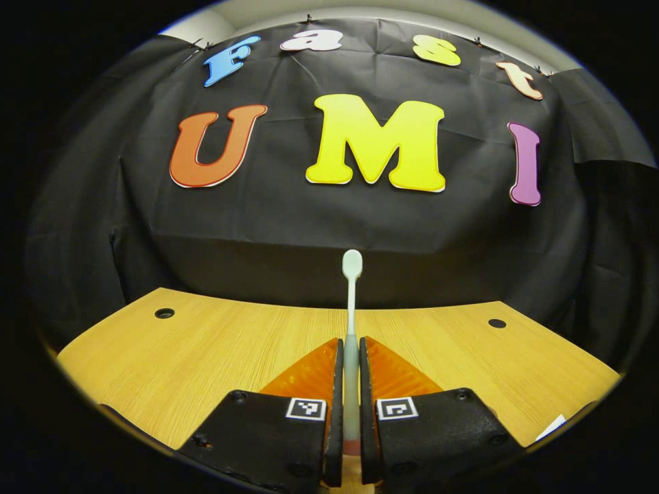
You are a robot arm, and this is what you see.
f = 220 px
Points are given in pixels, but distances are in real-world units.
How far is pixel <248, 239> located from pixel <390, 405>? -> 47.8 centimetres
How far is pixel <306, 315> located from pixel <268, 206>? -> 29.1 centimetres
How far is pixel <508, 261> located from pixel <313, 336>? -> 56.6 centimetres
Please tell me the depth of pixel <313, 336> as seen from the camera. -> 38.3 centimetres
30 centimetres — is pixel <248, 239> closer than that to the camera? Write 1 for yes and 0 for no. -> 0
Pixel <306, 315> is how far from the camera? -> 46.7 centimetres
